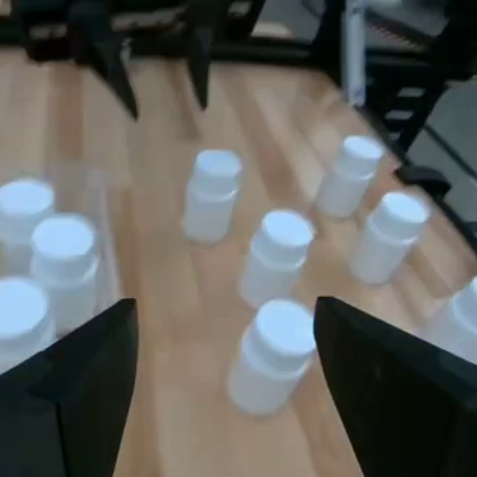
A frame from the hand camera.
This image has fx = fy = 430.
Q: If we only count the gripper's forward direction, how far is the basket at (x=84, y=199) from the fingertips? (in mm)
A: 276
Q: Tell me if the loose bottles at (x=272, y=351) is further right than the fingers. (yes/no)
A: Yes
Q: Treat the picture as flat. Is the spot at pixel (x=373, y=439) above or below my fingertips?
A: Below
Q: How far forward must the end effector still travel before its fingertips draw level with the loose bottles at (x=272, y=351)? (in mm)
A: 92
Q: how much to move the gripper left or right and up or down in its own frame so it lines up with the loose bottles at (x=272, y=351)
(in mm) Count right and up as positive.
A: (30, -73)
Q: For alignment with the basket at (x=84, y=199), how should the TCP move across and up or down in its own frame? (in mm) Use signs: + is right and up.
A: (-108, -39)
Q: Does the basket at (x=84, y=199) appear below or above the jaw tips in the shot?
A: Above
